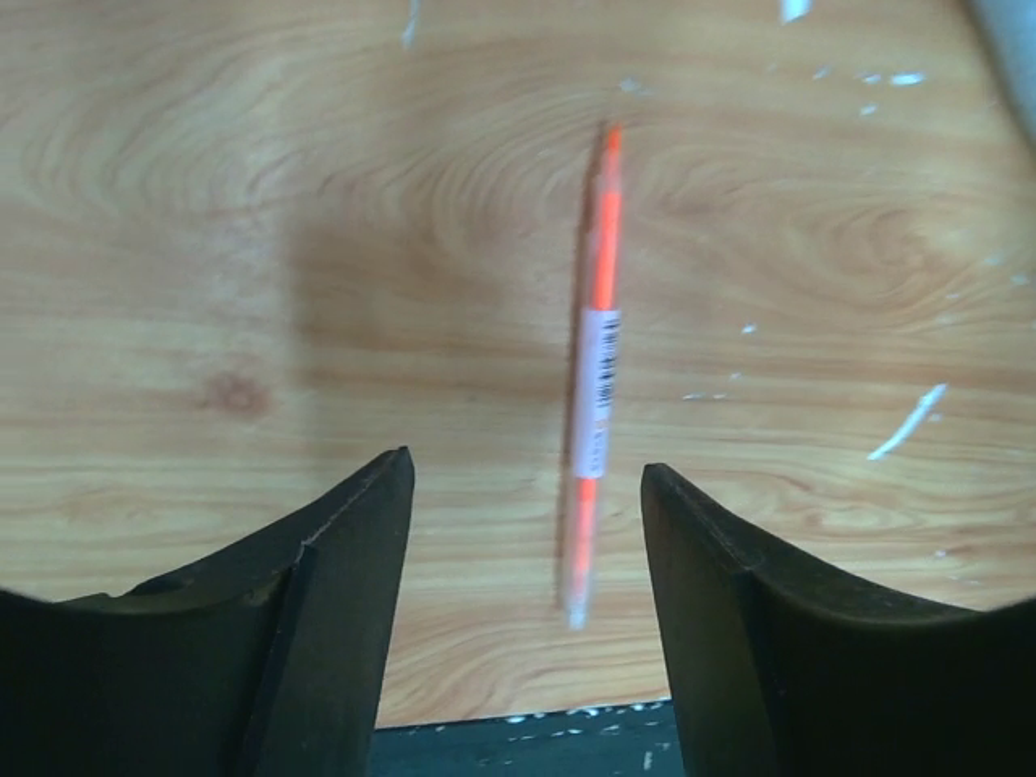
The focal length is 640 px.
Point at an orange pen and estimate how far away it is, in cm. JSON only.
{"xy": [599, 324], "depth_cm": 17.3}
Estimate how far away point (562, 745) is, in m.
0.226
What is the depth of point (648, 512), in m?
0.144
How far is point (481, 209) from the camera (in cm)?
15.9
